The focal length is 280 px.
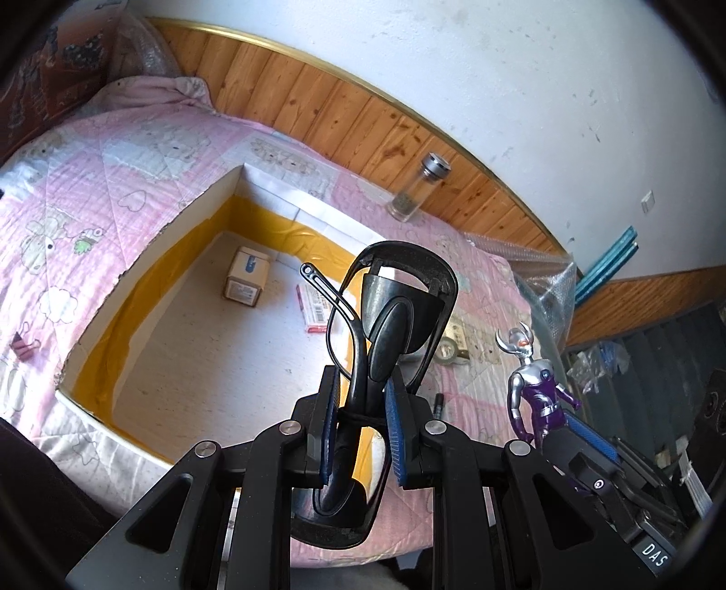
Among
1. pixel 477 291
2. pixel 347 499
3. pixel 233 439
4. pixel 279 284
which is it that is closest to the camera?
pixel 347 499

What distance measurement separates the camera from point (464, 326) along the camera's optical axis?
21.74 inches

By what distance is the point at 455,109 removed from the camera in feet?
1.747

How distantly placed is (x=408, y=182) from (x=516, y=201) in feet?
1.241

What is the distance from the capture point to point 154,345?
23.3cm

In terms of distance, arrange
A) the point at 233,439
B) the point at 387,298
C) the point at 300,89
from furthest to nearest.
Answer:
the point at 300,89, the point at 233,439, the point at 387,298

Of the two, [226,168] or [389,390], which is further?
[226,168]

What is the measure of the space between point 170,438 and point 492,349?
0.595 m

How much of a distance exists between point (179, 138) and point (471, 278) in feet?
2.500

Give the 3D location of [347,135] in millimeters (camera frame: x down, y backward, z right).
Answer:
(-410, -604, -26)

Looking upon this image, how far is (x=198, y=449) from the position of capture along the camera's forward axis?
0.064 metres

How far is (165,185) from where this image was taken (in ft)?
1.121

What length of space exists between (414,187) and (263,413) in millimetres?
551

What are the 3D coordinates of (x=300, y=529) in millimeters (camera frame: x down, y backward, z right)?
(87, -82, -22)

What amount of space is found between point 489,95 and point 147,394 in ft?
2.735

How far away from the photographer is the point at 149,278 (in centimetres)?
19.0

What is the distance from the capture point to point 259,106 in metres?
0.530

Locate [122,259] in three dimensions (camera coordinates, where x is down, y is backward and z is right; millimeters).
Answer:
(-54, -251, -287)

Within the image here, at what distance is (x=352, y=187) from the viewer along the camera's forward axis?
622 mm

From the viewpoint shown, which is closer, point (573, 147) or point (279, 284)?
point (279, 284)

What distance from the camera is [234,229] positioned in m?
0.348

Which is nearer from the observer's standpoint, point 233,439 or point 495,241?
point 233,439

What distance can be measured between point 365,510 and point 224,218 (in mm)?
349
